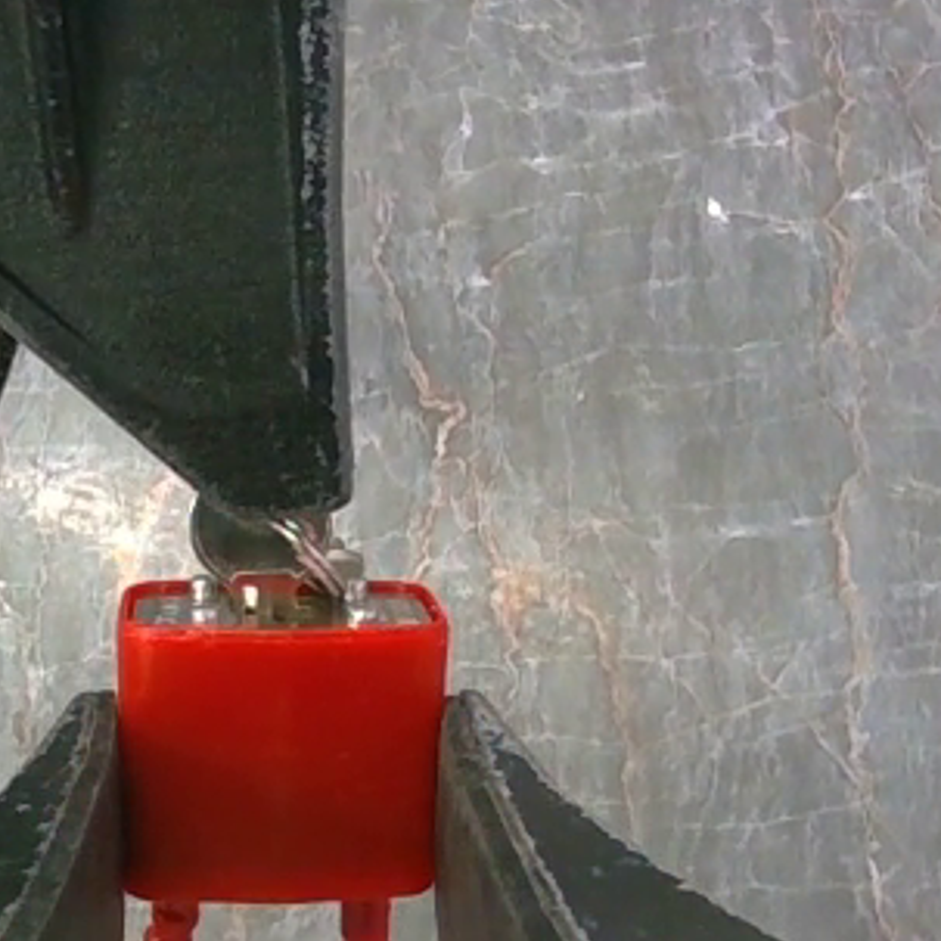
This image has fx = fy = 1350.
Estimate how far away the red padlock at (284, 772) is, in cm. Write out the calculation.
Real size ≈ 3.3 cm
Edge pixels: (284, 576), (284, 902)
Size in pixels = 902 - 576 = 326 px
Depth = focal length × real size / size in pixels = 1350 × 3.3 / 326 = 13.7 cm
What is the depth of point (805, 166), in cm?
32.0
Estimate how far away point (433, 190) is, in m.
0.333
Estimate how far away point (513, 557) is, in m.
0.303
